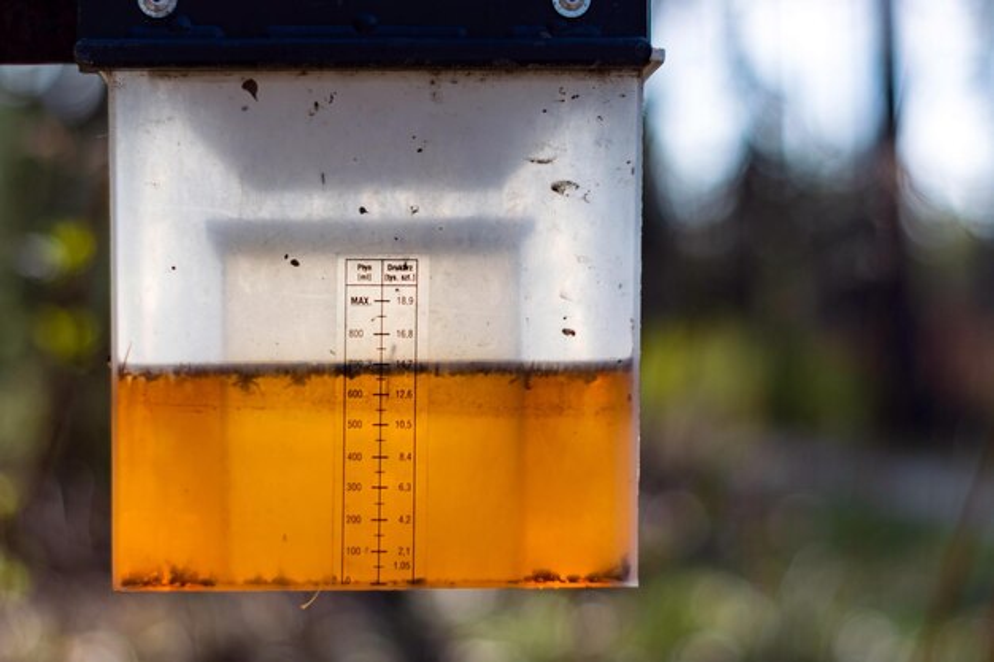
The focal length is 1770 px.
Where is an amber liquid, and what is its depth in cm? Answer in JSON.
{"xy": [370, 478], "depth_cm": 43.6}
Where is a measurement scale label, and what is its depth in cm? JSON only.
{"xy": [380, 423], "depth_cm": 43.6}
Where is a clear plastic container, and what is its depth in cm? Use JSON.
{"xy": [375, 329], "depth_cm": 43.7}
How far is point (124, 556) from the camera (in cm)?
43.4
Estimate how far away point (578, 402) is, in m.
0.438
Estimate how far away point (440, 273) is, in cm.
43.7
